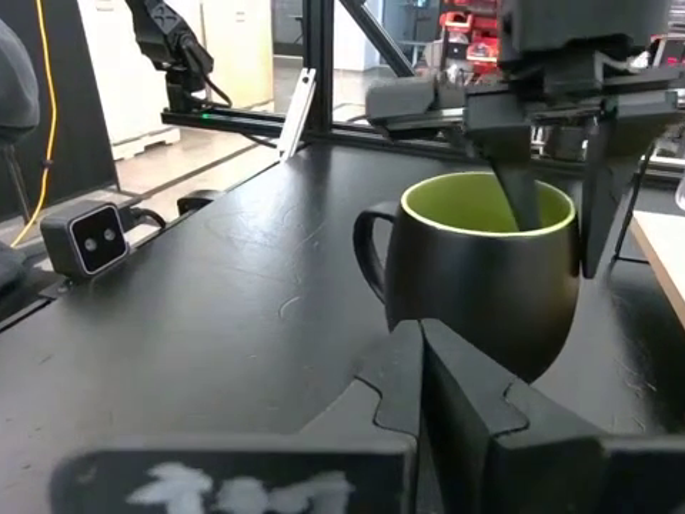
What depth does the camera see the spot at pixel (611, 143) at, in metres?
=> 0.196 metres
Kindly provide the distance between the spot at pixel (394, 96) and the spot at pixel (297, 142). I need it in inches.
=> 17.4 inches
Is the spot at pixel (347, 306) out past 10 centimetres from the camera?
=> Yes
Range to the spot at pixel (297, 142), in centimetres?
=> 63.6 centimetres
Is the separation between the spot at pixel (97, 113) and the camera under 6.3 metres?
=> Yes
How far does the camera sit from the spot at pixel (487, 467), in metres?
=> 0.058 metres
